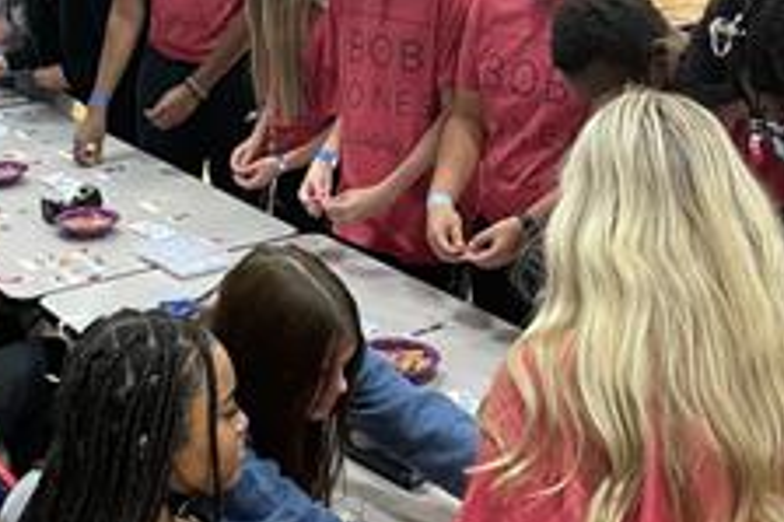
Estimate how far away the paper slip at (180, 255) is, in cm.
300.2
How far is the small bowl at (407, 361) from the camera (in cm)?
240.6
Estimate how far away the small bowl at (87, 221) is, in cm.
316.0
